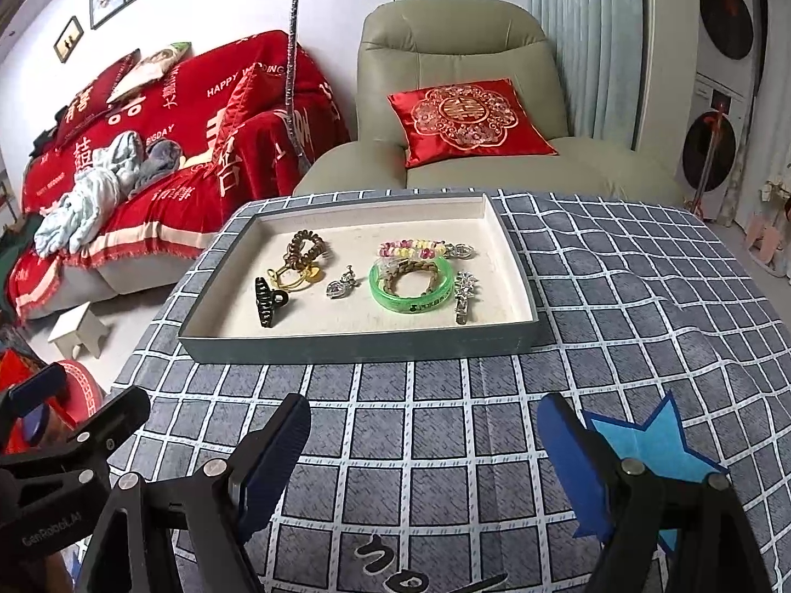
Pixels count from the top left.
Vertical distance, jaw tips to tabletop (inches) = 3.3
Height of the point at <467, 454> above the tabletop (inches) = 0.0
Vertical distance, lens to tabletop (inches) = 7.9
